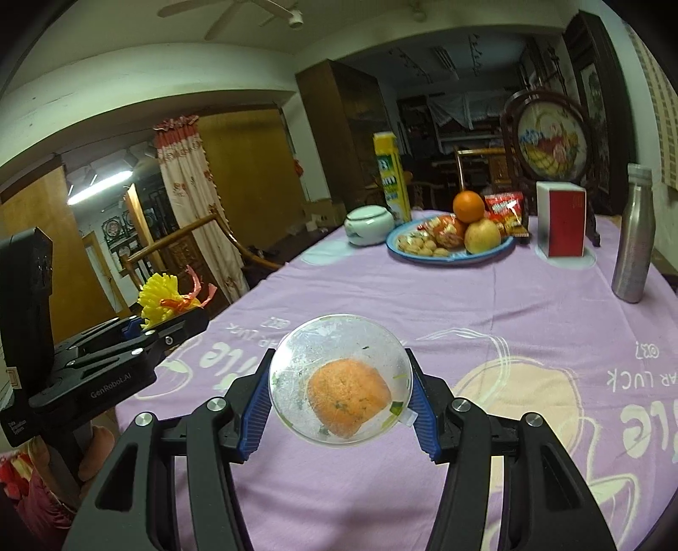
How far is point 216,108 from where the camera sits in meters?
1.634

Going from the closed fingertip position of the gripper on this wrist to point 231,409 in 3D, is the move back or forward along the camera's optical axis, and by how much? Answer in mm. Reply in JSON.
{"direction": "back", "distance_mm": 56}

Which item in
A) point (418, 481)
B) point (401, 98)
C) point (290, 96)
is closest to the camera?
point (418, 481)

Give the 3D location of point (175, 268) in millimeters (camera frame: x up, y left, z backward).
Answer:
(92, 740, -1003)

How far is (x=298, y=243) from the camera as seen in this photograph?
2220mm

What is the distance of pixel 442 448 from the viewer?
61 millimetres

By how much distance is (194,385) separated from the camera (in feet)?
1.145

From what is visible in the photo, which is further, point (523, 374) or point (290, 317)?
point (290, 317)

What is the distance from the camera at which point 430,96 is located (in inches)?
149.17

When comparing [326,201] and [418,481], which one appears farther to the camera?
[326,201]

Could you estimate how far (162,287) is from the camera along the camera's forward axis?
0.508 feet

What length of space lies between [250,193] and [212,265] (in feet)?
2.399

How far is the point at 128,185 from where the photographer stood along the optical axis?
2625 millimetres

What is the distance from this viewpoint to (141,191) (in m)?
2.792

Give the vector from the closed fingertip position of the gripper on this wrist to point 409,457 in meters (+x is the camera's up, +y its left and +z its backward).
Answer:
(-0.117, -0.061, -0.067)

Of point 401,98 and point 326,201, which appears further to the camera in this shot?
point 401,98

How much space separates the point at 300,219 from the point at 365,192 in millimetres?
742

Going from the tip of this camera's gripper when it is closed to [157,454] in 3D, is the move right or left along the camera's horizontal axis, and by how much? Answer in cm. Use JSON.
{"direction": "left", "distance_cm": 5.5}

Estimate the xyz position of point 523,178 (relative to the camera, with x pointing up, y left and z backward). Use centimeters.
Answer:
(25.4, -42.1, -45.5)

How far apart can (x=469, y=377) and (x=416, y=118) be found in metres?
5.426

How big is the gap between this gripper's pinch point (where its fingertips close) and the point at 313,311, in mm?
343

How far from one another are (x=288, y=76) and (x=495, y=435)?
9.431 ft

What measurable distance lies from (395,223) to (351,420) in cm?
69.4

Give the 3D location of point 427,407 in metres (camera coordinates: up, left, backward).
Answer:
(-0.040, -0.029, -0.079)

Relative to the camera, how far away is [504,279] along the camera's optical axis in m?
0.393

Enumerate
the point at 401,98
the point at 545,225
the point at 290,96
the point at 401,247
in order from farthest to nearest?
the point at 401,98 → the point at 290,96 → the point at 401,247 → the point at 545,225

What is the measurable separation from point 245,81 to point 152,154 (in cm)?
143.9
